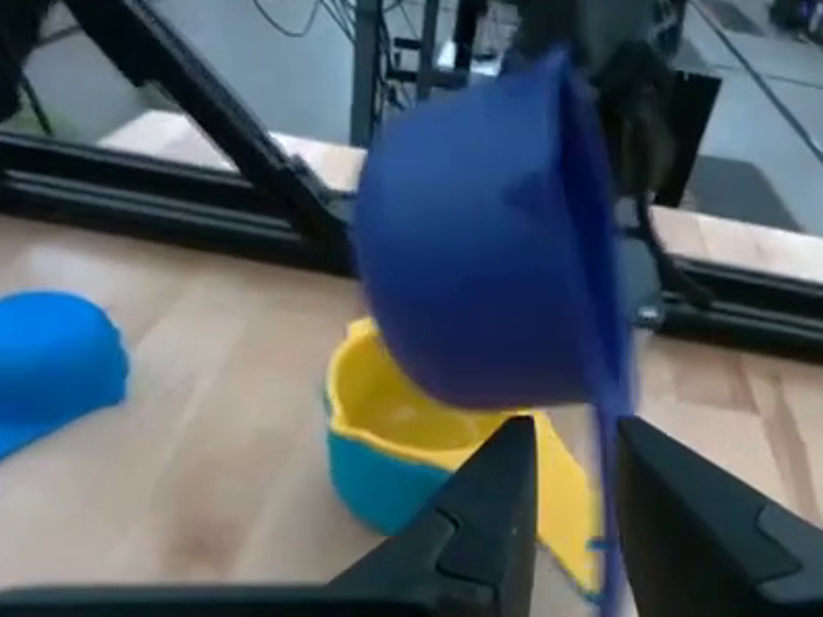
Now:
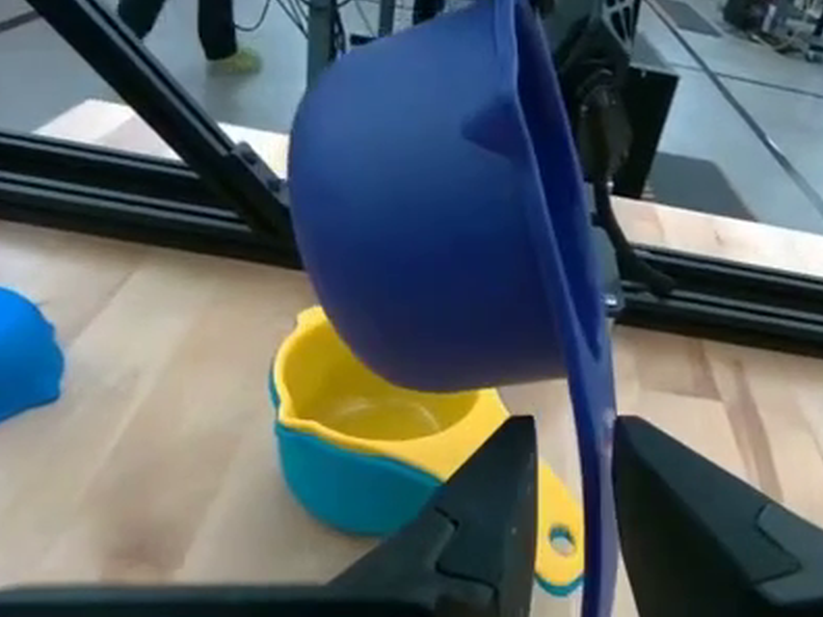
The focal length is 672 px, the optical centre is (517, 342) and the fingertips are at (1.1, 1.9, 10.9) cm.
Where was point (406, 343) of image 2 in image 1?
[455, 371]
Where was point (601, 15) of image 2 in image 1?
[647, 37]
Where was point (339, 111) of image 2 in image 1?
[401, 170]
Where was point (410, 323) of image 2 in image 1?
[459, 353]
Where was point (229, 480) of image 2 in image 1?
[282, 481]
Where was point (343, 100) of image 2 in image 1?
[405, 161]
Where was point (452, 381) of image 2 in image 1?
[490, 399]
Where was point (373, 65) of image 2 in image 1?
[430, 126]
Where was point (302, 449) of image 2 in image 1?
[351, 456]
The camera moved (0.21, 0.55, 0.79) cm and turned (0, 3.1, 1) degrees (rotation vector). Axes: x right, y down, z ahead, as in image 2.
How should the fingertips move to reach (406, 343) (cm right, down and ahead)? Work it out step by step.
Match in image 1: (455, 371)
Lens distortion: small
With the camera's turn undone = (455, 371) rotated by (0, -3.1, -1) degrees = (419, 373)
Disparity in y = 373 − 343 = 30 px
Pixels from centre = 373 − 342 = 31 px
Depth = (focal length × move down − pixels from centre × move ahead) / disparity = (672 × 0.55 − 31 × 0.79) / 30 = (369.6 − 24.49) / 30 = 345.11 / 30 = 11.5 cm
Right of the camera = (x − centre x) × depth / focal length = (406 − 517) × 11.5 / 672 = -1.9 cm
Down from the camera = (y − centre y) × depth / focal length = (343 − 342) × 11.5 / 672 = 0.0 cm
From the fingertips = (right, down, depth) − fingertips = (-1.9, 0.0, 11.5) − (1.1, 1.9, 10.9) = (-3.0, -1.9, 0.6) cm
Between the fingers? maybe
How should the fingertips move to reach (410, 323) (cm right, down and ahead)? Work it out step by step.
Match in image 1: (459, 353)
Lens distortion: small
With the camera's turn undone = (459, 353) rotated by (0, -3.1, -1) degrees = (422, 354)
Disparity in y = 354 − 323 = 31 px
Pixels from centre = 354 − 342 = 12 px
Depth = (focal length × move down − pixels from centre × move ahead) / disparity = (672 × 0.55 − 12 × 0.79) / 31 = (369.6 − 9.48) / 31 = 360.12 / 31 = 11.6 cm
Right of the camera = (x − centre x) × depth / focal length = (410 − 517) × 11.6 / 672 = -1.8 cm
Down from the camera = (y − centre y) × depth / focal length = (323 − 342) × 11.6 / 672 = -0.3 cm
From the fingertips = (right, down, depth) − fingertips = (-1.8, -0.3, 11.6) − (1.1, 1.9, 10.9) = (-2.9, -2.2, 0.7) cm
Between the fingers? no
